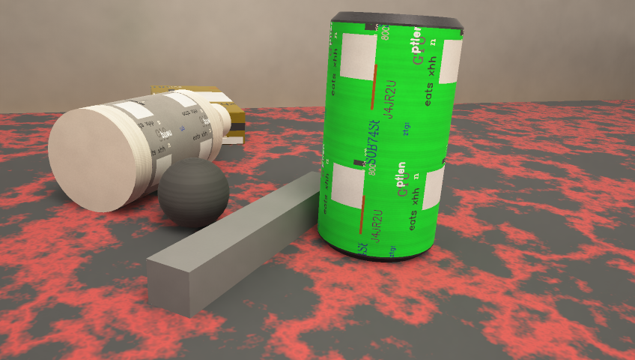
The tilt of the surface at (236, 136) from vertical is 0 deg.
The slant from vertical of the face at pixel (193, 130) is 19 deg.
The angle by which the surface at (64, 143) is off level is 90 deg.
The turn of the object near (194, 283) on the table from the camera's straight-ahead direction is 25 deg.
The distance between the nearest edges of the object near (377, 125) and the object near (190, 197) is 5.2 centimeters.
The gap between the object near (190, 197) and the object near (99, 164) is 1.3 centimeters.
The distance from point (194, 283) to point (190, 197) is 7.5 centimeters.
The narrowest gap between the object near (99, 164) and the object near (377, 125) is 10.0 centimeters.
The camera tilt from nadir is 72 deg.
